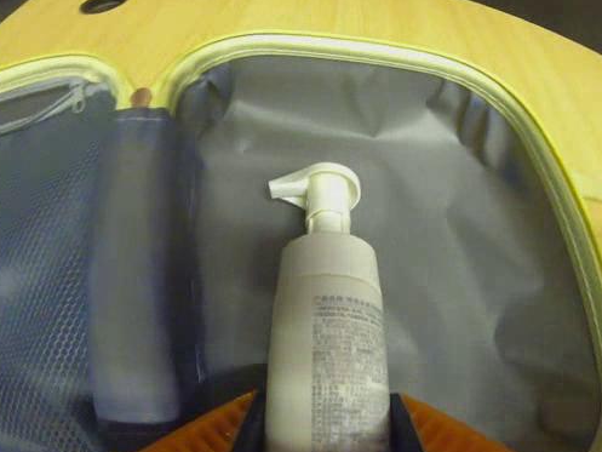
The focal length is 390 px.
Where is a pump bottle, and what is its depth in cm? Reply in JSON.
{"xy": [327, 370], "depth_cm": 12.7}
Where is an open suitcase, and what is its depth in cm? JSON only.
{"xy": [403, 166], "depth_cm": 24.6}
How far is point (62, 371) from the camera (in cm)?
12.6
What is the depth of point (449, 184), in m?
0.242
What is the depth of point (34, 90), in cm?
16.9
